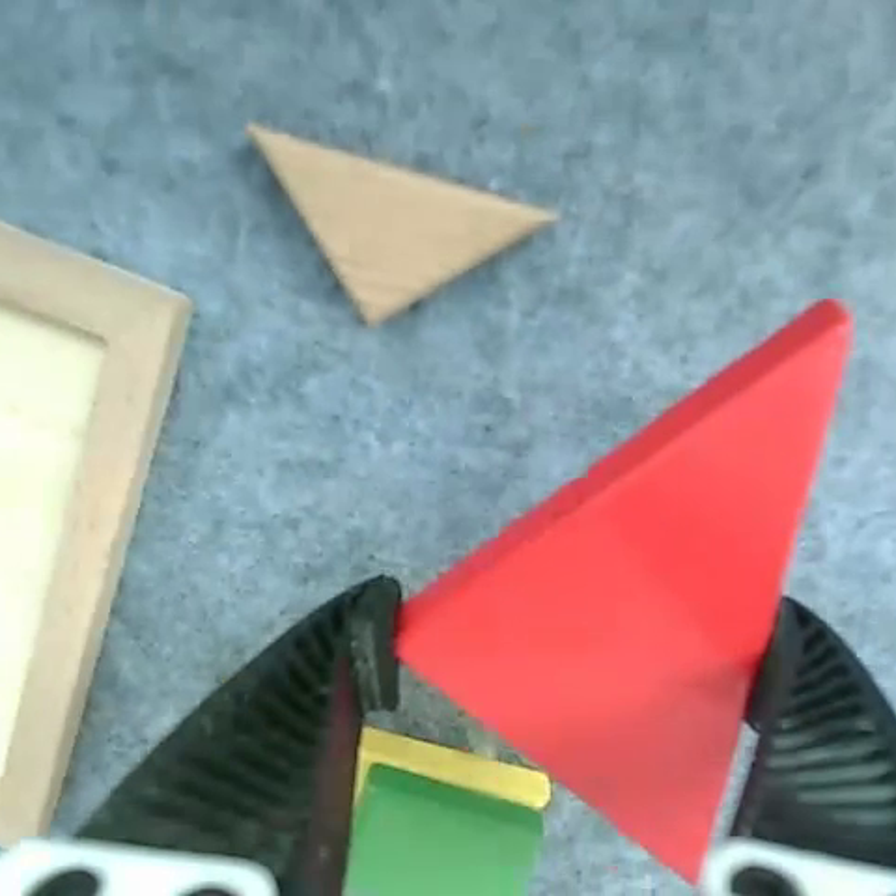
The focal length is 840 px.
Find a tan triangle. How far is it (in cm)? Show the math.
Pixel: (394, 232)
Edge pixels: (360, 311), (402, 168)
Apparent size = sqrt((402 - 360)**2 + (311 - 168)**2) = 149 px
True size ~ 2.3 cm
Distance = focal length * true size / apparent size = 840 * 2.3 / 149 = 13.0 cm
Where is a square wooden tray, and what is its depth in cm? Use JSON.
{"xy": [131, 467], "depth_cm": 14.3}
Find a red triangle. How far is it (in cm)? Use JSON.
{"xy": [637, 596], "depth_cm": 10.6}
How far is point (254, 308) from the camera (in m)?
0.14
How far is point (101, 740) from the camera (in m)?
0.17
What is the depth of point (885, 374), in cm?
14.5
